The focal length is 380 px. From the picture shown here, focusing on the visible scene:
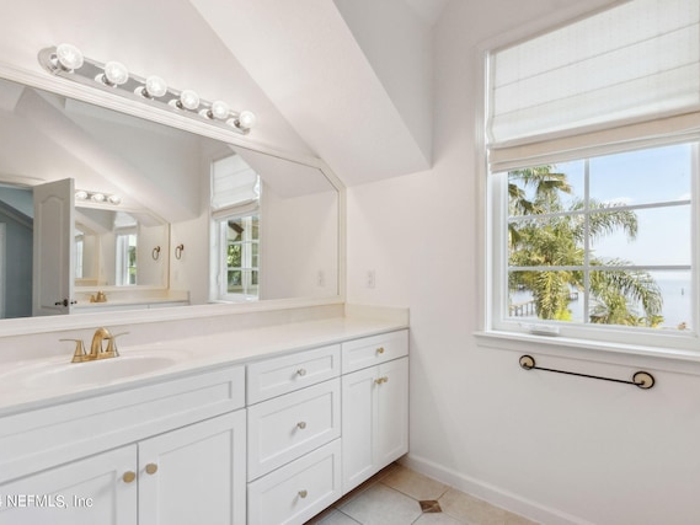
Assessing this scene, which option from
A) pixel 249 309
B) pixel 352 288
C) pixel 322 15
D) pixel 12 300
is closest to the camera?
pixel 12 300

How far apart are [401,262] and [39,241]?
1.63 m

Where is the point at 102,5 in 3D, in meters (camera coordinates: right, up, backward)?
(-0.97, 1.01, -1.49)

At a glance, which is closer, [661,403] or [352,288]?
[661,403]

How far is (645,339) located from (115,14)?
8.17 feet

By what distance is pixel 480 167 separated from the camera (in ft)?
6.23

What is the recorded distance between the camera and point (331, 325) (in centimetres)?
210

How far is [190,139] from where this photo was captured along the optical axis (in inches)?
71.1

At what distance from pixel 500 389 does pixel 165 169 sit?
6.23 feet

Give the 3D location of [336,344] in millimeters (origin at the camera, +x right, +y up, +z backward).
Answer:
(-62, -376, -1732)

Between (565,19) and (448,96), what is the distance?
58 cm

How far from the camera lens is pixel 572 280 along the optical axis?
174cm

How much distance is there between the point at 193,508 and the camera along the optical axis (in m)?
1.22

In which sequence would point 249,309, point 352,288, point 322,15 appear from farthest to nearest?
point 352,288 → point 249,309 → point 322,15

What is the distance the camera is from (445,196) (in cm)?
201

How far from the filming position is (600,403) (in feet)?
5.15

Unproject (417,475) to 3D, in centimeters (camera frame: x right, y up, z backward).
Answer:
(37, -117, -209)

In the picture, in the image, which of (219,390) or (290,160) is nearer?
(219,390)

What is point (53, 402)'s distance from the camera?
0.95 m

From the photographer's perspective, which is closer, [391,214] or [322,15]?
[322,15]

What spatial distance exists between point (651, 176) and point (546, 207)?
40 centimetres

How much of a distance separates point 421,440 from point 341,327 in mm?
801

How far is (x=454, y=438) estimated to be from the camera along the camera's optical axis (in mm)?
1999
